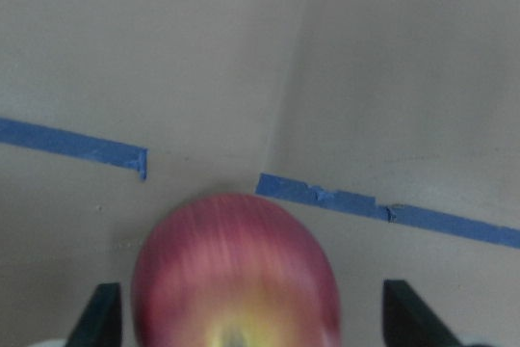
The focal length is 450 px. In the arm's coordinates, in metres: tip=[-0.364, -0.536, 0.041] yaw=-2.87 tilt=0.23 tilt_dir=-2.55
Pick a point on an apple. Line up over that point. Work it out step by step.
Apple: at (234, 284)
Where the gripper would land: (249, 293)
Gap right in the picture: about -0.010 m
Gap up in the picture: about 0.010 m
Picture right, in the arm's axes = (cos(yaw), sin(yaw)) = (cos(-2.87), sin(-2.87)) = (-0.963, -0.268)
Picture up, in the arm's axes = (-sin(yaw), cos(yaw)) = (0.268, -0.963)
Move = gap right * picture right + gap up * picture up = -0.010 * (-0.963, -0.268) + 0.010 * (0.268, -0.963) = (0.012, -0.007) m
New position = tip + move = (-0.364, -0.536) + (0.012, -0.007) = (-0.352, -0.543) m
Length of the move = sqrt(0.012^2 + (-0.007)^2) = 0.014 m
Already lined up (within 0.02 m)? 0.014 < 0.02, so yes
